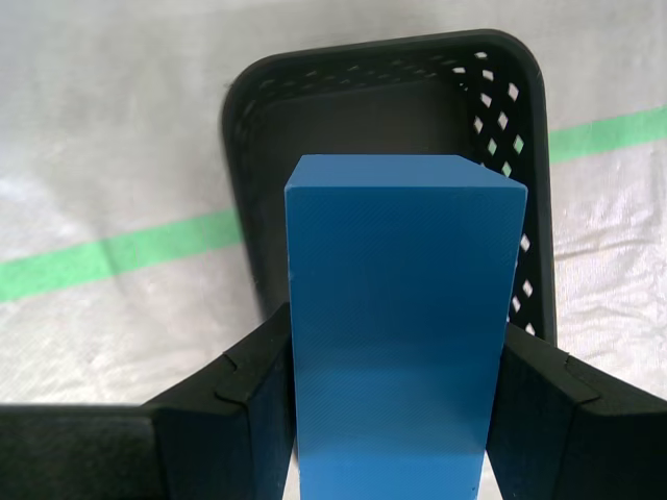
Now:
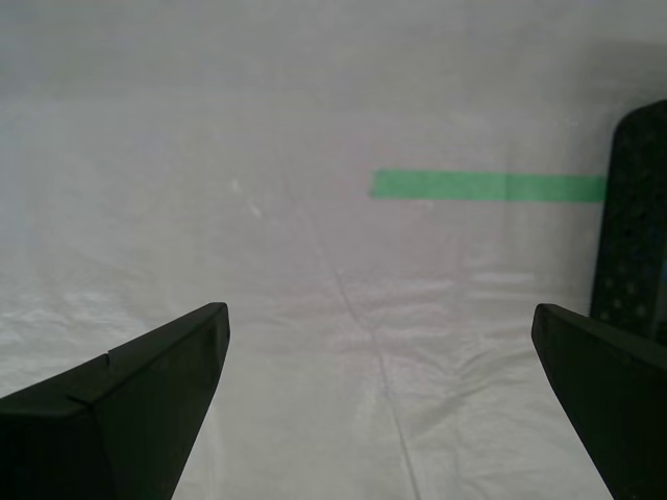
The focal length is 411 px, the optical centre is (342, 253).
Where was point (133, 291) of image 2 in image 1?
out of view
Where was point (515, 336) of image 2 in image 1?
hidden
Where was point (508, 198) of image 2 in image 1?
[118, 270]
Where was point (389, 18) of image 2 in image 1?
out of view
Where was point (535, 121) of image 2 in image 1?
[115, 158]
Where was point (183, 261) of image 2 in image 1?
out of view
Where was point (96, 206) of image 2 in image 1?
out of view
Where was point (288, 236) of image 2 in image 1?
out of view
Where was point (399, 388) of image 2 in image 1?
out of view
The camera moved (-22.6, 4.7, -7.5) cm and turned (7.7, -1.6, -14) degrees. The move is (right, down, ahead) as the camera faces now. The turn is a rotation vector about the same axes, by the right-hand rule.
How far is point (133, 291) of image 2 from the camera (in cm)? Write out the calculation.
Match in image 1: out of view, so can't triangulate
Estimated depth ≈ 26.1 cm
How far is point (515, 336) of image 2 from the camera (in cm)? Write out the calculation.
Match in image 1: hidden, so can't triangulate
Estimated depth ≈ 29.6 cm
